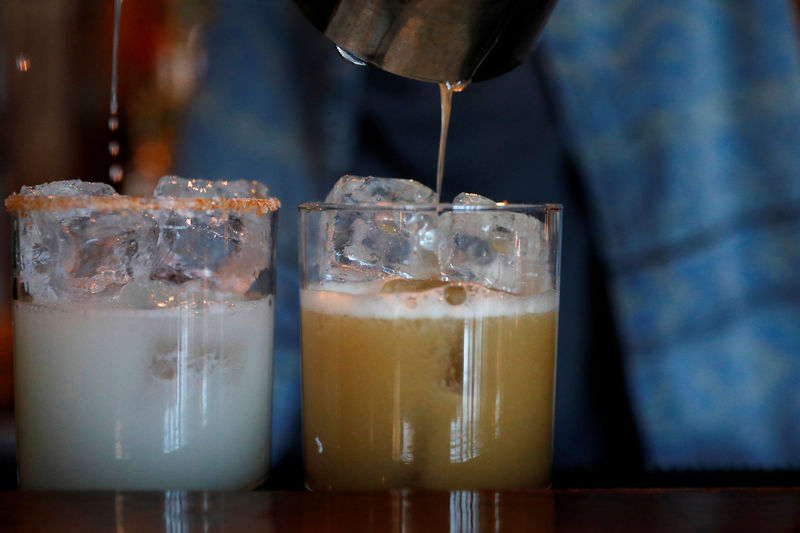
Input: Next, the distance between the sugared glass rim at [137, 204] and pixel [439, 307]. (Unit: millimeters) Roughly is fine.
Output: 98 millimeters.
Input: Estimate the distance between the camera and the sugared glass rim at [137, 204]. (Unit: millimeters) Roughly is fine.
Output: 348 millimeters.
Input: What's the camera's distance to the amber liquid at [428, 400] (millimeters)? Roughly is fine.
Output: 349 millimeters.
